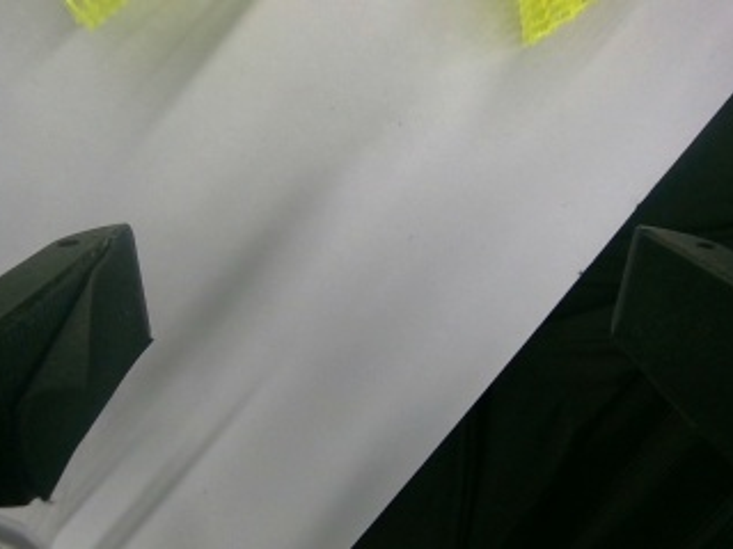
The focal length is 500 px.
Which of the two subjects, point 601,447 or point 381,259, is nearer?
point 381,259

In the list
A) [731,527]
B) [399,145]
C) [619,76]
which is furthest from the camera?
[731,527]

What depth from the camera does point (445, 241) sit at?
0.587 feet

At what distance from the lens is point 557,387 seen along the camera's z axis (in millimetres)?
265

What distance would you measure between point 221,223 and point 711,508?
0.28 metres

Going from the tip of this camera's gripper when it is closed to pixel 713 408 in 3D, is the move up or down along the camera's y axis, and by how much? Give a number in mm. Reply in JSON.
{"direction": "down", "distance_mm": 25}

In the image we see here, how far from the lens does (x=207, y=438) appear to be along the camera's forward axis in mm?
167

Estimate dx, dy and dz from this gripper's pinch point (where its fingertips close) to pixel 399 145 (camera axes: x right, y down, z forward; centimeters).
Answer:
(0.8, -3.8, 5.6)

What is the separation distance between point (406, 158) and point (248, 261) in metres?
0.06

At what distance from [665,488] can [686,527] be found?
0.02 meters

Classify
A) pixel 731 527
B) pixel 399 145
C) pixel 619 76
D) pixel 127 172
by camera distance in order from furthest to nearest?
pixel 731 527 → pixel 619 76 → pixel 399 145 → pixel 127 172

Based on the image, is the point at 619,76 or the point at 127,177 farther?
the point at 619,76

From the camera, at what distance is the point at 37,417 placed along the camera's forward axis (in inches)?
2.40

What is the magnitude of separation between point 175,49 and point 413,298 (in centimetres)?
10.9

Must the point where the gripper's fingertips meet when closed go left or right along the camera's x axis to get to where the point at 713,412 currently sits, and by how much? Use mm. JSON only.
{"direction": "right", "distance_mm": 50}

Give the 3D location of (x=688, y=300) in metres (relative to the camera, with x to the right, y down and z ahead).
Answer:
(0.051, 0.004, 0.079)

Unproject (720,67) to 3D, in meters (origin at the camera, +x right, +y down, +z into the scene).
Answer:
(0.142, -0.083, 0.200)

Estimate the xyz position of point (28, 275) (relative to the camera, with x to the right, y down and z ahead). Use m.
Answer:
(-0.046, 0.000, 0.066)

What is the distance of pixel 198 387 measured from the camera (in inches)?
6.37

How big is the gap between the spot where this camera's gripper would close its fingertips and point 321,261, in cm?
6.1

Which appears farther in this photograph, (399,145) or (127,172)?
(399,145)

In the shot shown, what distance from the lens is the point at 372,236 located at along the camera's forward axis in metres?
0.17

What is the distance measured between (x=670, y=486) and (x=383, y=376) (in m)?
0.19

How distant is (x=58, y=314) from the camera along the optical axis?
0.211 ft

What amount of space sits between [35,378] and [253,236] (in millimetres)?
98

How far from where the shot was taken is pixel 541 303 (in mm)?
200

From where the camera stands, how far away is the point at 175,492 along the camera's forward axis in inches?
6.62
